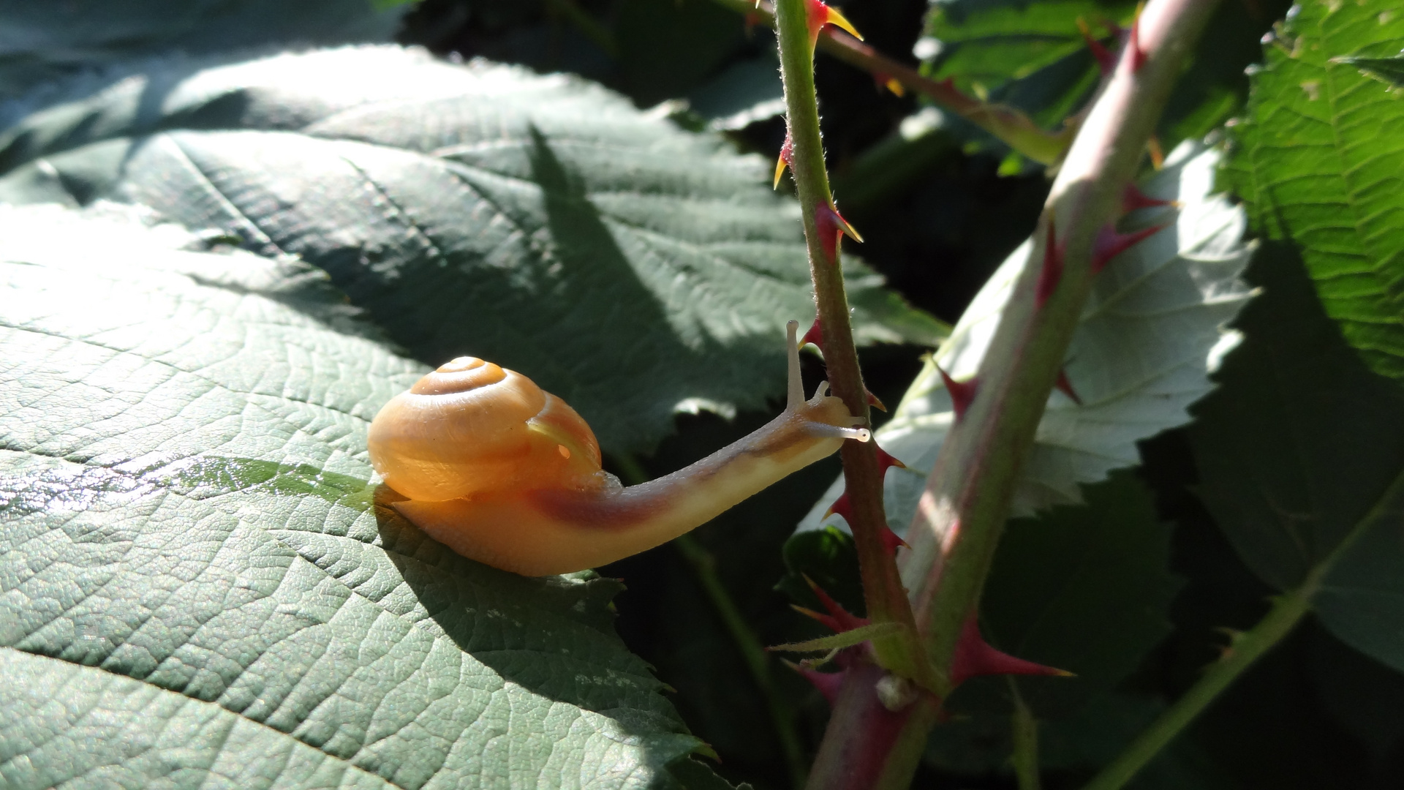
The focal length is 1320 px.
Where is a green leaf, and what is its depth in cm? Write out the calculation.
Location: (1106, 350)
Edge pixels: (799, 527), (1242, 232)
Span in the image = √((1242 - 799)² + (527 - 232)²) = 532 px
Physical span ≈ 4.9 cm
Distance from the camera = focal length × physical span / span in the image = 1320 × 4.9 / 532 = 12.2 cm
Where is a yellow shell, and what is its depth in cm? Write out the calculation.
Location: (480, 436)
Edge pixels: (371, 431), (598, 445)
Span in the image = √((598 - 371)² + (445 - 431)²) = 227 px
Physical span ≈ 1.8 cm
Distance from the camera = focal length × physical span / span in the image = 1320 × 1.8 / 227 = 10.5 cm
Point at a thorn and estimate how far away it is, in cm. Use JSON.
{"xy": [990, 658], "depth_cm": 9.8}
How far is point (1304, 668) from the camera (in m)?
0.150
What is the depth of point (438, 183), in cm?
13.3
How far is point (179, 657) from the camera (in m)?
0.083
